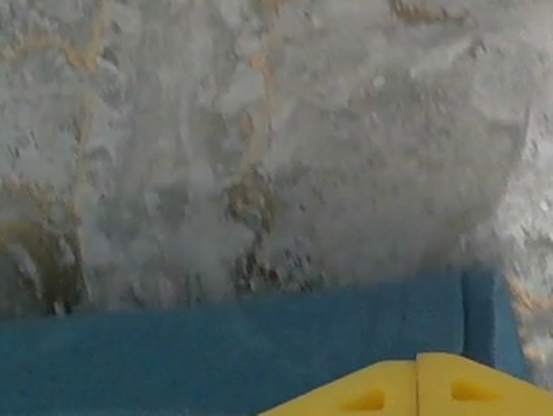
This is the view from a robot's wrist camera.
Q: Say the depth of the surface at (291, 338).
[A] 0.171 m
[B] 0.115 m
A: A
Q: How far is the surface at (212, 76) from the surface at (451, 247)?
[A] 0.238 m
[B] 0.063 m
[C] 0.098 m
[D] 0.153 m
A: B
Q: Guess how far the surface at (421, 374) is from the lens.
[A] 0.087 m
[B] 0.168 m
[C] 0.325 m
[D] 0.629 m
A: A
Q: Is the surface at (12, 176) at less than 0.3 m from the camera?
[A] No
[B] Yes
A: B
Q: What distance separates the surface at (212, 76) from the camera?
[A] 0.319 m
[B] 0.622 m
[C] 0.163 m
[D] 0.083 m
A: C
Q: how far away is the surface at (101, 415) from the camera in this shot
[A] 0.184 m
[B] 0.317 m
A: A
